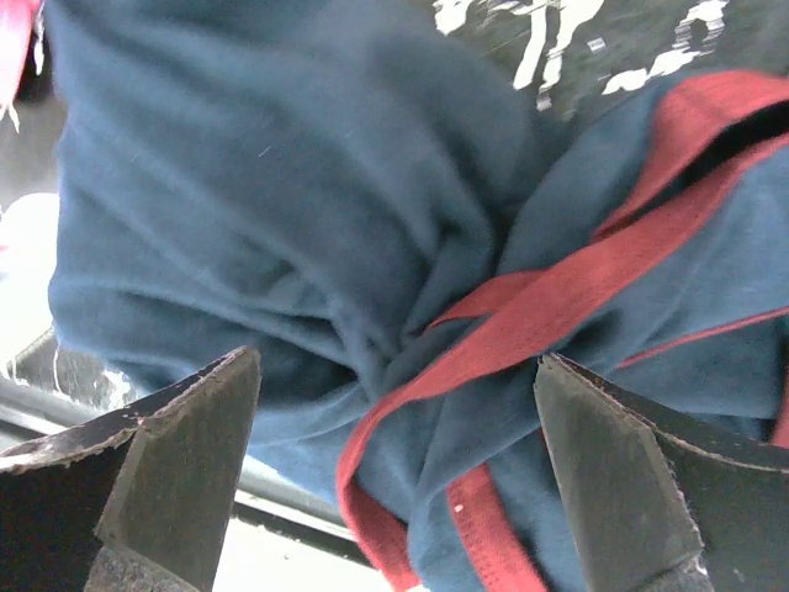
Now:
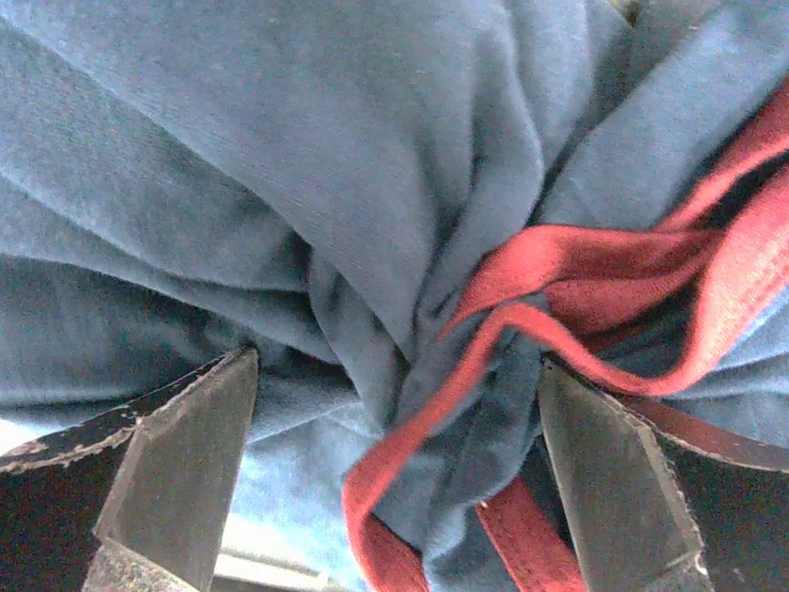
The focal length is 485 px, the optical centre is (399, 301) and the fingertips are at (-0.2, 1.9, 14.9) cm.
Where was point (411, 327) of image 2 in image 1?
[396, 343]
